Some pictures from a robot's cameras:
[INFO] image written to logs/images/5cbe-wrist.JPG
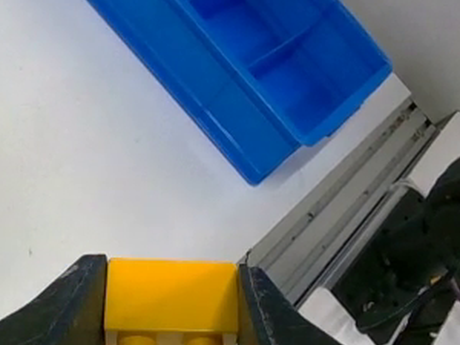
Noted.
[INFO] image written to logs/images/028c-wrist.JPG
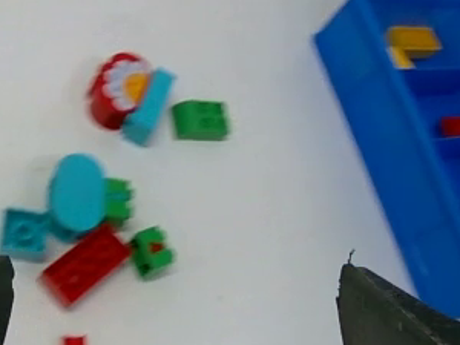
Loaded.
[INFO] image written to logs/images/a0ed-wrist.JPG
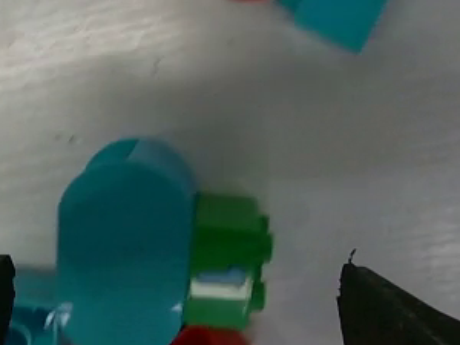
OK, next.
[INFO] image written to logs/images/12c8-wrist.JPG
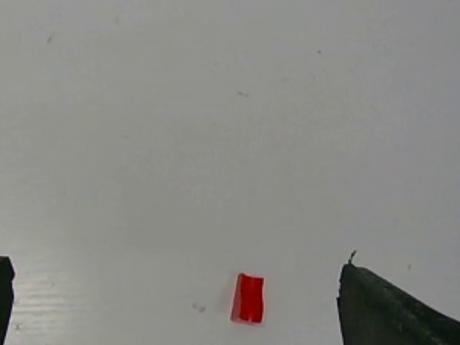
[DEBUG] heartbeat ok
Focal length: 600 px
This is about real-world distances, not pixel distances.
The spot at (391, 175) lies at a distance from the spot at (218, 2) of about 18.7 centimeters.
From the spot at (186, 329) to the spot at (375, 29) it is 28.8 centimeters.
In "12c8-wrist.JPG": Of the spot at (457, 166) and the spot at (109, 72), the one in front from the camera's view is the spot at (109, 72).
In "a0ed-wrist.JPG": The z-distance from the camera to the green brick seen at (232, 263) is 17.1 centimeters.
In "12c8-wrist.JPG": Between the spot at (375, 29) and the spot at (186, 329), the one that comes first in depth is the spot at (186, 329).
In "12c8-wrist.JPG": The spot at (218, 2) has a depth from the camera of 46.8 centimeters.
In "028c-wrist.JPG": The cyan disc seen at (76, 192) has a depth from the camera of 43.9 centimeters.
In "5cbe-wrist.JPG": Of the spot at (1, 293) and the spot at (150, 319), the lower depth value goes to the spot at (150, 319).
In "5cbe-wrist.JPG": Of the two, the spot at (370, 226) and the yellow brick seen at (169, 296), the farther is the spot at (370, 226).
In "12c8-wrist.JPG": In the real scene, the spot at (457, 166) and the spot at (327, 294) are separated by 15.9 centimeters, point to point.
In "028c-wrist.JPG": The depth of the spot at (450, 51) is 74.3 centimeters.
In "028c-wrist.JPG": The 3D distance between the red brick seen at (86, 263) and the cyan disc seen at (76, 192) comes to 5.2 centimeters.
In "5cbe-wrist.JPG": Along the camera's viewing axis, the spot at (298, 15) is 66.4 centimeters out.
